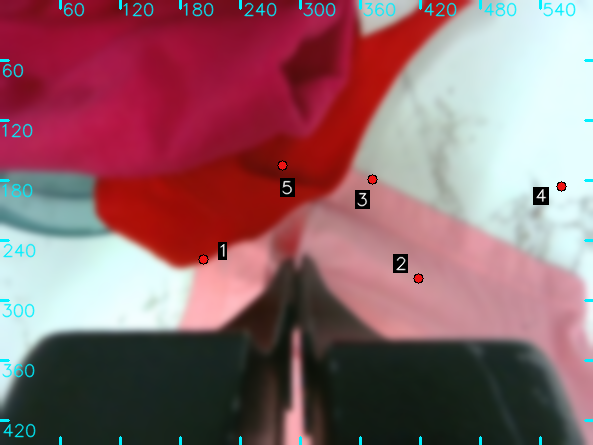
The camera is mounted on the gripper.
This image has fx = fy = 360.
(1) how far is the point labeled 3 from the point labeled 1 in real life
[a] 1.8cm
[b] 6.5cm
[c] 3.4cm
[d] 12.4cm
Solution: d
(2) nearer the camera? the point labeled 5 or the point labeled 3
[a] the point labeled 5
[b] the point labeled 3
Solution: a
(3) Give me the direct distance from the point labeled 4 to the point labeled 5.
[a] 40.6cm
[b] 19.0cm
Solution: b
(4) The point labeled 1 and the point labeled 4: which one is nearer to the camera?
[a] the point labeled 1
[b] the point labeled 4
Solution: a
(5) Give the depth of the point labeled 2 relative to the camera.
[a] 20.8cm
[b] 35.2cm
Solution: a
